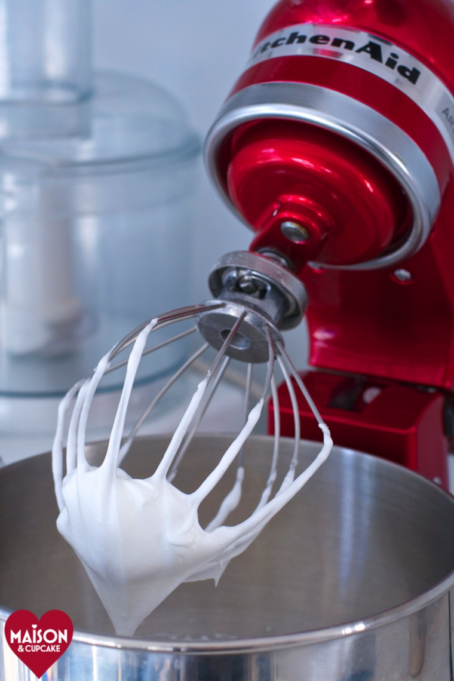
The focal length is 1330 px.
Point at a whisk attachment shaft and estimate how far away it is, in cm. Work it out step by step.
Location: (254, 297)
Endpoints: (229, 355), (272, 260)
Span in the image = √((272 - 229)² + (355 - 260)²) = 104 px
Real span ≈ 5.1 cm
Depth = focal length · real span / span in the image = 1330 · 5.1 / 104 = 65.2 cm
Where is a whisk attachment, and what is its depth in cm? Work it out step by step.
Location: (156, 497)
Endpoints: (104, 604), (264, 266)
Span in the image = √((264 - 104)² + (604 - 266)²) = 374 px
Real span ≈ 17.2 cm
Depth = focal length · real span / span in the image = 1330 · 17.2 / 374 = 61.2 cm
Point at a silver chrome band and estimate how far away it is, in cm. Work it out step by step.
Location: (347, 127)
Endpoints: (235, 95), (439, 199)
Span in the image = √((439 - 235)² + (199 - 95)²) = 229 px
Real span ≈ 11.2 cm
Depth = focal length · real span / span in the image = 1330 · 11.2 / 229 = 65.0 cm
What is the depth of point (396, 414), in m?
0.723
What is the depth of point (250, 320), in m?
0.635
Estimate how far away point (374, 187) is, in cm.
65.5
